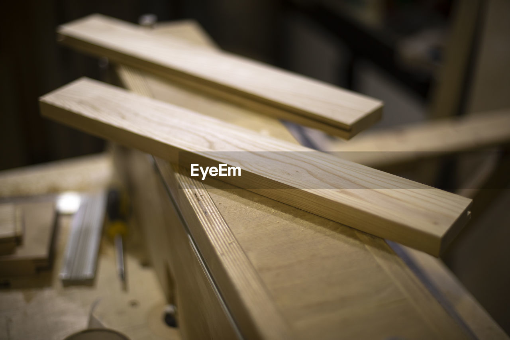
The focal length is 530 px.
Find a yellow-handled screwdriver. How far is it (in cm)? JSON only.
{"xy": [118, 228], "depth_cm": 78.6}
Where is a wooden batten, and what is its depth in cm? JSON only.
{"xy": [260, 176], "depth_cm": 50.1}
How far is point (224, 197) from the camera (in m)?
0.52
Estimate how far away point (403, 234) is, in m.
0.46
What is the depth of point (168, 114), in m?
0.59
